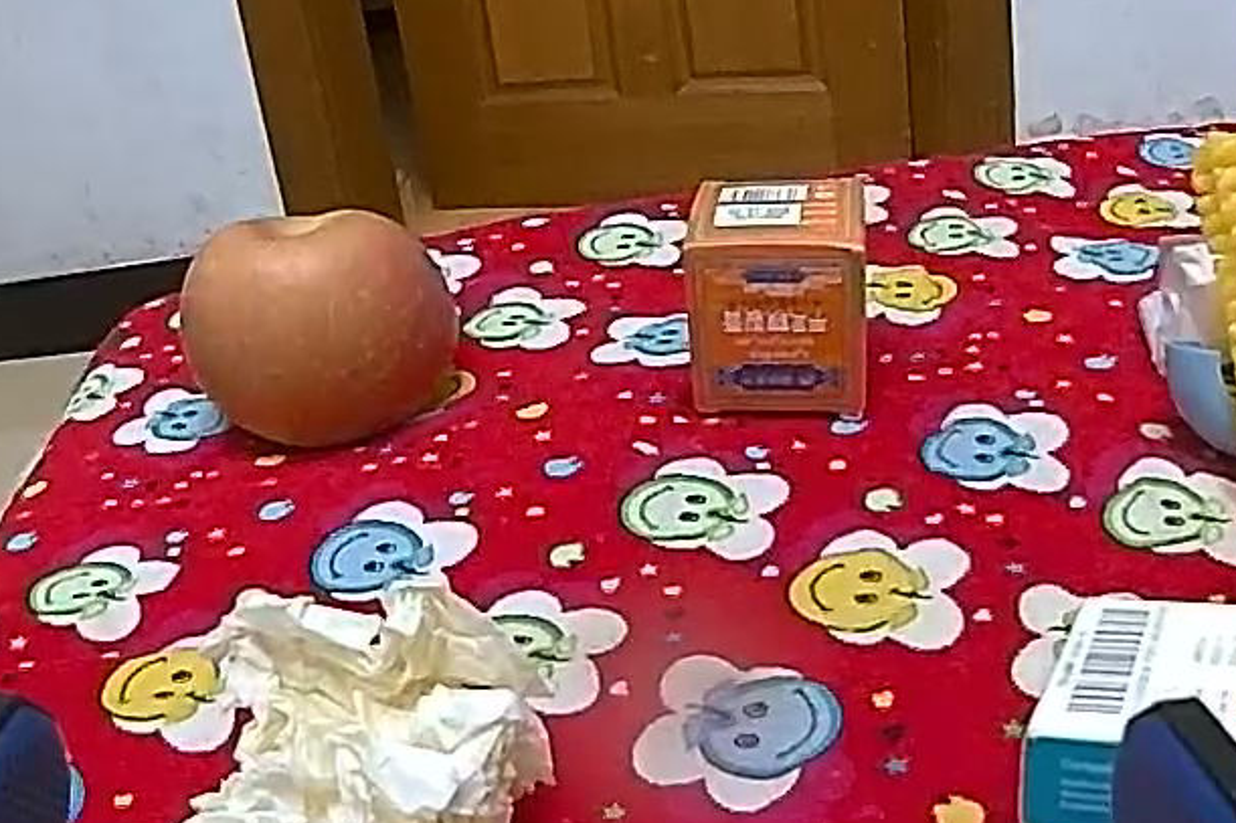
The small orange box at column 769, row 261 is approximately 4.3 centimeters in width.
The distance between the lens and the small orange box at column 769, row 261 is 30.0 centimeters.
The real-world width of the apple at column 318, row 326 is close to 7.6 centimeters.
